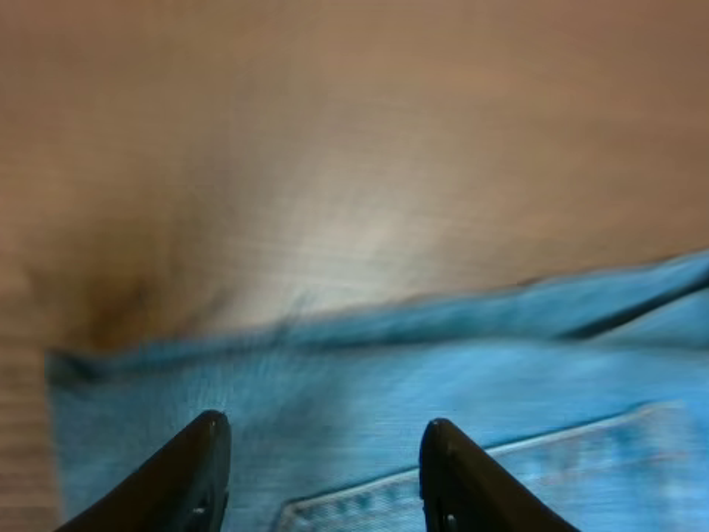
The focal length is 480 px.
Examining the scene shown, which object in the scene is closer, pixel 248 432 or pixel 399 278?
pixel 248 432

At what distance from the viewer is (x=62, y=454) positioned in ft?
0.548

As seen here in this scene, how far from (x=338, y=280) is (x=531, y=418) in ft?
0.347

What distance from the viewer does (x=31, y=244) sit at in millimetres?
171

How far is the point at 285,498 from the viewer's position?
0.608ft

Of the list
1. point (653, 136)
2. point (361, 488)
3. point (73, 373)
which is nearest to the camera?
point (73, 373)

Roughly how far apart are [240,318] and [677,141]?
234 millimetres

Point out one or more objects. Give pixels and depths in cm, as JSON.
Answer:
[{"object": "denim", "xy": [448, 368], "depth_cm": 20.8}]

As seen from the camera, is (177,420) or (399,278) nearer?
(177,420)

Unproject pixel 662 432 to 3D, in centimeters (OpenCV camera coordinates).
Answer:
(14.5, 7.9, 23.2)

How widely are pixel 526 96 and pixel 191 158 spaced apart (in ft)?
0.514

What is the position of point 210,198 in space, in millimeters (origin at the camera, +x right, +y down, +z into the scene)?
(-58, -27, 189)

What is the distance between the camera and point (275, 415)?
18.7 centimetres

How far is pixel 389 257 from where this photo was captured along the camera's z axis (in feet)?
0.674

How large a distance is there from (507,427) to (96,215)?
191 mm

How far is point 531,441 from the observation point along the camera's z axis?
21.4cm

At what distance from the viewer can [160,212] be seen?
184 mm

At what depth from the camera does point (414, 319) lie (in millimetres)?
206
